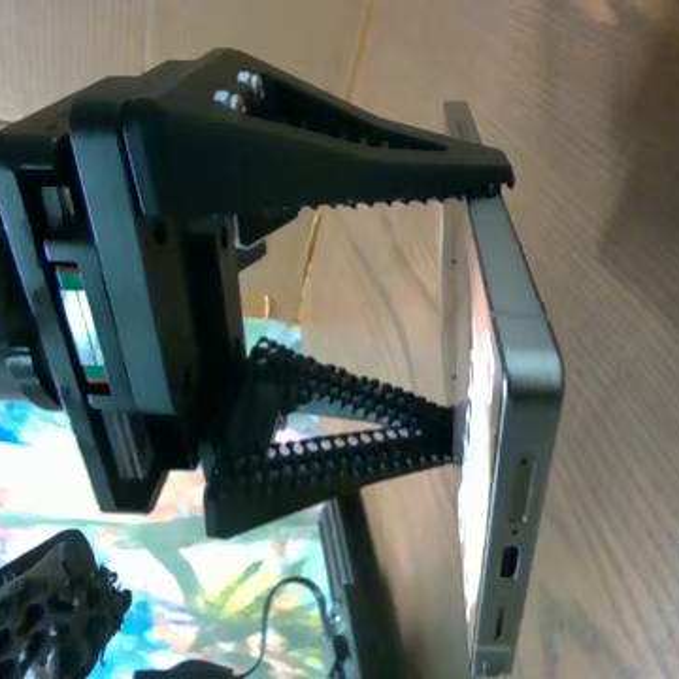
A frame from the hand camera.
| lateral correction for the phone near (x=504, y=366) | right |
